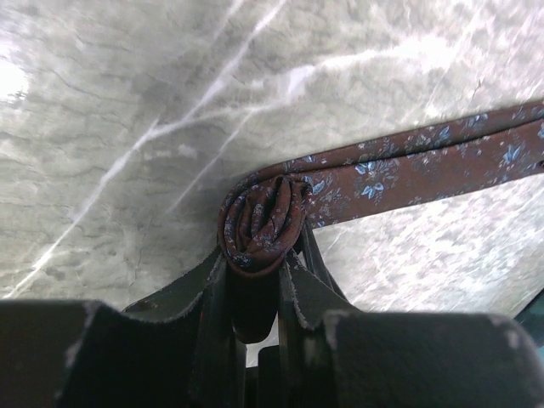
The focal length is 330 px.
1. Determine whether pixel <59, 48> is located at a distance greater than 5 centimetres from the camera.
Yep.
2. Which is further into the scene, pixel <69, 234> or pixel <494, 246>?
Pixel <494, 246>.
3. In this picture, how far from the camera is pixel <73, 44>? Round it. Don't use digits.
Eleven centimetres.
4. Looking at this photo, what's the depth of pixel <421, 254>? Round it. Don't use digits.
Twenty-seven centimetres.
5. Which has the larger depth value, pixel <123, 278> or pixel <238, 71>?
Pixel <123, 278>.
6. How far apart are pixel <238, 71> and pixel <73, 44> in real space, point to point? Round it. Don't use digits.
Six centimetres.
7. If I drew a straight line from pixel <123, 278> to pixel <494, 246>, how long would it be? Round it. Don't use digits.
Thirty-three centimetres.
